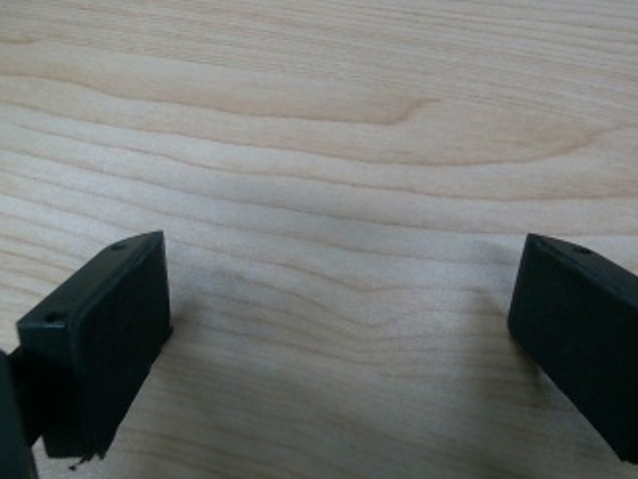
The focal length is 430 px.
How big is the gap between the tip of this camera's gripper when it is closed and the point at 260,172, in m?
0.033

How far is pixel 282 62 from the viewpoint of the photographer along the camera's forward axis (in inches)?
5.57

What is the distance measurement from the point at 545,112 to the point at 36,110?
156mm

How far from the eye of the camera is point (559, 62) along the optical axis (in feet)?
0.476

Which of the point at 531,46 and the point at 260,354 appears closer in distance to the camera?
the point at 260,354

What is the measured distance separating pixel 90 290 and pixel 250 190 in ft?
0.197

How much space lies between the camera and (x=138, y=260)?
7.5 cm

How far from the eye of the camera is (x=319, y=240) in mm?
112

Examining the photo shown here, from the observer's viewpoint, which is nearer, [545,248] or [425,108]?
[545,248]

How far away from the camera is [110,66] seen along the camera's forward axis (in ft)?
0.454

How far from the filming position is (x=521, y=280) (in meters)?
0.089

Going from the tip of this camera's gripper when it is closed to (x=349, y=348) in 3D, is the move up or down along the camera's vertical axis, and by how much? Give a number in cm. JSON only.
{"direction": "down", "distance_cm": 1.8}

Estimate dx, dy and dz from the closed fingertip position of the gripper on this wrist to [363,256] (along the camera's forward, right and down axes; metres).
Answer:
(-0.003, 0.008, -0.002)

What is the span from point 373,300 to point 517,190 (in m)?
0.052

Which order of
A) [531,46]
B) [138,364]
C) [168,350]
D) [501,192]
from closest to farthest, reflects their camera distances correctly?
1. [138,364]
2. [168,350]
3. [501,192]
4. [531,46]

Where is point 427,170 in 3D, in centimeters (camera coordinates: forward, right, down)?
(12.3, 3.0, -1.9)

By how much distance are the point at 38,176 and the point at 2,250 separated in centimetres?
2.3

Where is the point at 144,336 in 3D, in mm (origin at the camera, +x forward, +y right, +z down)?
(77, -32, 18)

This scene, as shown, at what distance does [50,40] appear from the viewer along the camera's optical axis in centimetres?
14.3

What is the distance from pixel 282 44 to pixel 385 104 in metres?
0.043

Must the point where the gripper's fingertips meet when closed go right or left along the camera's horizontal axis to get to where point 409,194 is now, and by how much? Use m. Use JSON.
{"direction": "right", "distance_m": 0.022}

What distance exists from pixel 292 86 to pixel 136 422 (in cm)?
10.3

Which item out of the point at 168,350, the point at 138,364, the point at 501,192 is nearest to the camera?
the point at 138,364

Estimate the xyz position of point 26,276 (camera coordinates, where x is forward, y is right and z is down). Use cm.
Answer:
(10.4, -7.3, 0.9)

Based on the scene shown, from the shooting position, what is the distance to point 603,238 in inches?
4.53

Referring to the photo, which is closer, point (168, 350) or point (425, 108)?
point (168, 350)

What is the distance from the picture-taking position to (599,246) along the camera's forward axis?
11.4cm
